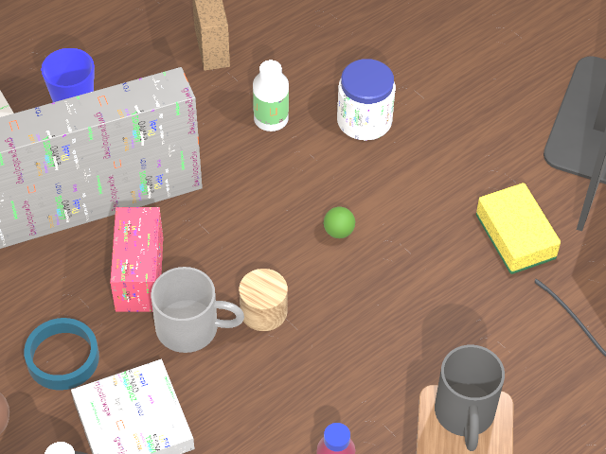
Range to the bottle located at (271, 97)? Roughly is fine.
From the viewpoint of this photo, the bottle located at (271, 97) is 2.0 metres away.
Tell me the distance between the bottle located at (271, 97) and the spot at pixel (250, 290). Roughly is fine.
Measured point to point, the bottle located at (271, 97) and the spot at pixel (250, 290) are 0.3 metres apart.
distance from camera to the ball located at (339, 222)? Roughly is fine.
From the viewpoint of this photo, the ball located at (339, 222) is 1.9 metres away.
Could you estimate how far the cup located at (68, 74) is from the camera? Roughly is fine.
The cup located at (68, 74) is at a depth of 2.1 metres.
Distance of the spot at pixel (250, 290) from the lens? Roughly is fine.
Along the camera's viewing axis, the spot at pixel (250, 290) is 1.8 metres out.
